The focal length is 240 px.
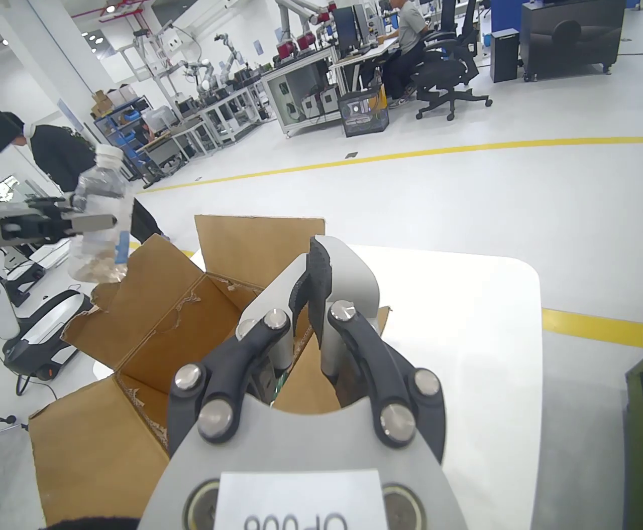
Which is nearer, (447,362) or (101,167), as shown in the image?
(101,167)

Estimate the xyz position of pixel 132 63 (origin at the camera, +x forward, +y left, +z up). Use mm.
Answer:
(4430, 3571, 3796)

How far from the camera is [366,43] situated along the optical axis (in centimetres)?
256.2

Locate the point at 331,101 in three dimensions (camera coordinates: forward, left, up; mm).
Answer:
(3055, -220, 1982)

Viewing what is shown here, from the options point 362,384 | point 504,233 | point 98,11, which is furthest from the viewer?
point 98,11

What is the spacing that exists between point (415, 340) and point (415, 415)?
0.390 m

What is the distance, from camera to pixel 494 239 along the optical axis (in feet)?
3.919

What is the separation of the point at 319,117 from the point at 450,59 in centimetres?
162.8

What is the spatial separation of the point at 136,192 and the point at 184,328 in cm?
554.1

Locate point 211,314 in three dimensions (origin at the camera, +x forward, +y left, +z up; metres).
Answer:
(0.531, 0.227, -0.131)

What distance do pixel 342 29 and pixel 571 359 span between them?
320.3 cm

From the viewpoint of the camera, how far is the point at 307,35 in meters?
3.167

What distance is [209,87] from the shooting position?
14.235 ft

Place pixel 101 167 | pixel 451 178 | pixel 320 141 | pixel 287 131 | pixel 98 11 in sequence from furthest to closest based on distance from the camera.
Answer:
pixel 98 11 → pixel 287 131 → pixel 320 141 → pixel 451 178 → pixel 101 167

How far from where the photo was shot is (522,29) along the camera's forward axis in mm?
2123

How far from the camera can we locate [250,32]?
188.52 inches

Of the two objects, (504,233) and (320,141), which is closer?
(504,233)

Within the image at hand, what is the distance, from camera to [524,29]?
2084 mm

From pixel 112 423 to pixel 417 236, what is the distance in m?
1.439

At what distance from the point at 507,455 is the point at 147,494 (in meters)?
0.413

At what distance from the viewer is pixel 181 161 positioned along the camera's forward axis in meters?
4.934

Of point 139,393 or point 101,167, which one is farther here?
point 139,393

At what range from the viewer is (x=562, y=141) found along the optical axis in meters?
1.511
